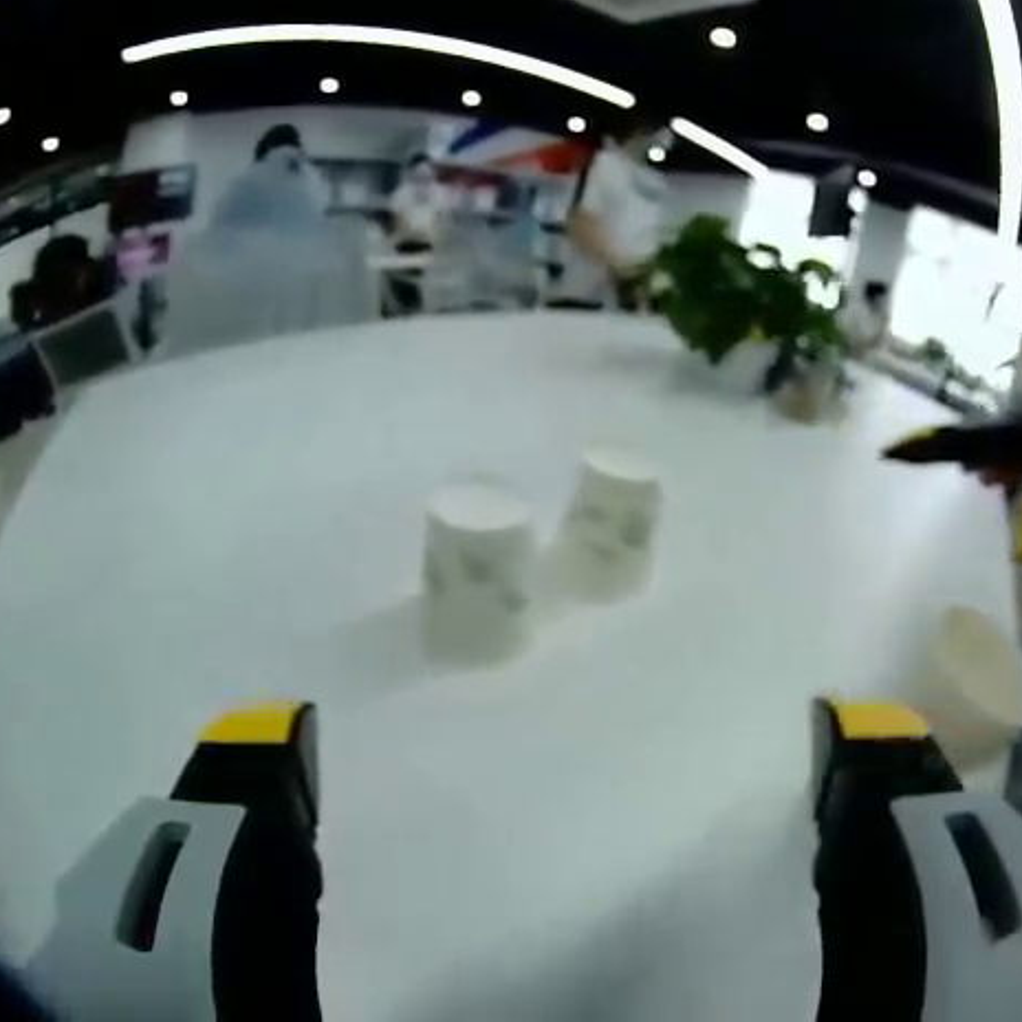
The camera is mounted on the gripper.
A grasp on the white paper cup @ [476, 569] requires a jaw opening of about 56 mm.
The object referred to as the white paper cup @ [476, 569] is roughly 101 mm long.
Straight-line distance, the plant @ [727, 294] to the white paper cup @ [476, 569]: 627 mm.
